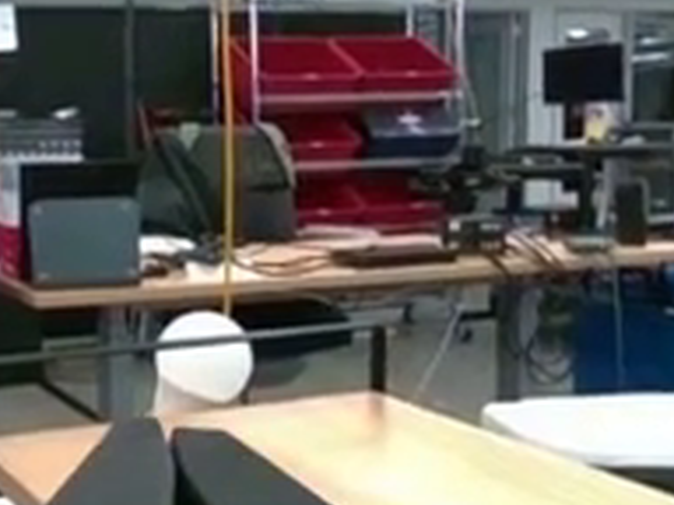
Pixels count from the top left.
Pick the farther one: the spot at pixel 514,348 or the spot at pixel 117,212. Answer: The spot at pixel 514,348
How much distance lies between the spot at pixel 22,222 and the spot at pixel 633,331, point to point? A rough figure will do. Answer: 1.6 meters
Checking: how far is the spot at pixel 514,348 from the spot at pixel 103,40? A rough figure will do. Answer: 1.9 meters
